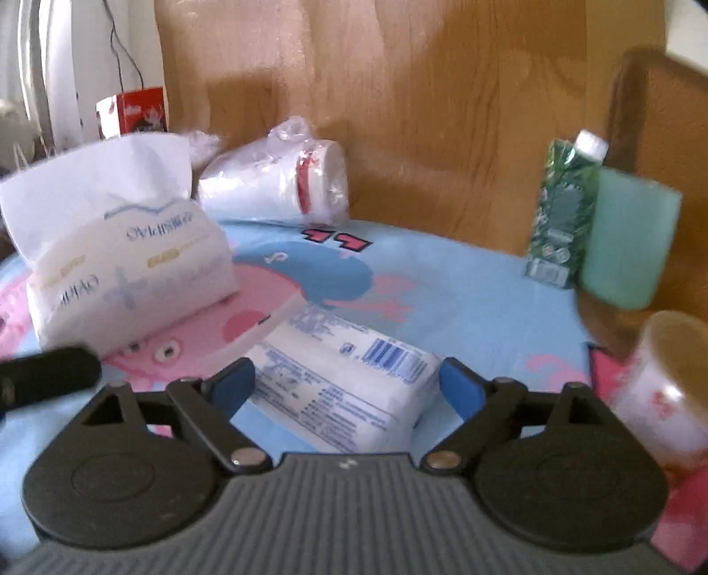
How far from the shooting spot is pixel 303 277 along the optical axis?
0.255 meters

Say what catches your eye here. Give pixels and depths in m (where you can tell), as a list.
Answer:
- paper cup (664, 385)
- small flat white pack (345, 381): 0.146 m
- green carton (567, 208): 0.215 m
- teal cup (629, 239)
- wooden board (443, 111): 0.299 m

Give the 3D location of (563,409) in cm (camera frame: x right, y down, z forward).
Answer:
(5.7, 3.3, 6.7)

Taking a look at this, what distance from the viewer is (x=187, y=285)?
7.96 inches

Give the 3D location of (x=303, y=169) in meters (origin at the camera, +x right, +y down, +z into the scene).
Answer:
(-0.038, -0.106, 0.293)

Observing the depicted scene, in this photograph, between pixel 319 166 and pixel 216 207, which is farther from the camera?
pixel 216 207

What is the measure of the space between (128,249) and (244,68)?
0.363 m

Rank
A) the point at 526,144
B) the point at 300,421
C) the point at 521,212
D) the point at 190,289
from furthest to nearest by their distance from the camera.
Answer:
the point at 521,212 → the point at 526,144 → the point at 190,289 → the point at 300,421

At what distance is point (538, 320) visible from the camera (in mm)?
201

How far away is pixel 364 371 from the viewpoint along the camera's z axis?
15.0 centimetres

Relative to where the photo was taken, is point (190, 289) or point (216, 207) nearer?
point (190, 289)

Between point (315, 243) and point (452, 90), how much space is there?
211 millimetres

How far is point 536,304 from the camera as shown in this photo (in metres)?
0.218

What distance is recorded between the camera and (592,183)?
0.196 metres

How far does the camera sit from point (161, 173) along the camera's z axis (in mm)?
202

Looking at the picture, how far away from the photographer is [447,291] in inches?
9.21

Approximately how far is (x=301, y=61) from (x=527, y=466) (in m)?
0.445

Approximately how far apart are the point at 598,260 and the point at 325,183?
250 mm
